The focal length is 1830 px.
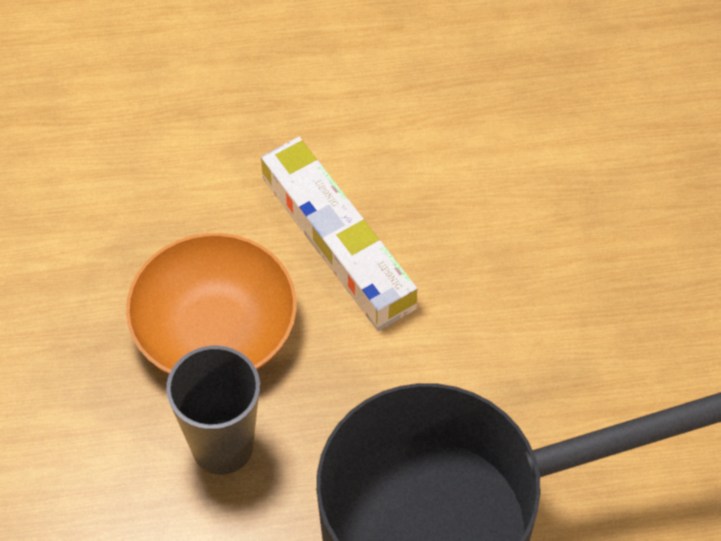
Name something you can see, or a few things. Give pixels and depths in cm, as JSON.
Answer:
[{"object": "bowl", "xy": [211, 299], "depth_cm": 156.7}]

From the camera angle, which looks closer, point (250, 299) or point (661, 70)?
point (250, 299)

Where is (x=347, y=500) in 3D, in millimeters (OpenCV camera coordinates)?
(-11, 186, 1471)

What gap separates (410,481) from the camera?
147.9 centimetres

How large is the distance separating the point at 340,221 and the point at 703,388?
338 mm

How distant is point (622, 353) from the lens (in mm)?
1545

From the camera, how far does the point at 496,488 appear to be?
1476 millimetres

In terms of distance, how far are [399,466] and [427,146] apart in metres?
0.321

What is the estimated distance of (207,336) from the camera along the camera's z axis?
154.9 cm

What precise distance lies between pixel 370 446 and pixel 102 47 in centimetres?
49.1

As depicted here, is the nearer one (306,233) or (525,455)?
(525,455)

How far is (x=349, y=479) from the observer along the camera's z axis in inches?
58.30

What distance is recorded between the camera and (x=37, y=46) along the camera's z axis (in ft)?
5.623

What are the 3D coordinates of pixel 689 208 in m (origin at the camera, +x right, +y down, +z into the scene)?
(0.291, -0.055, 1.619)

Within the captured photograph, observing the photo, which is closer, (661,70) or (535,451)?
(535,451)

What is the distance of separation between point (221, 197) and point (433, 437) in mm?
303

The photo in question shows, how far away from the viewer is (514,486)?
4.814 ft

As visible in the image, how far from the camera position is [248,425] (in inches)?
55.89
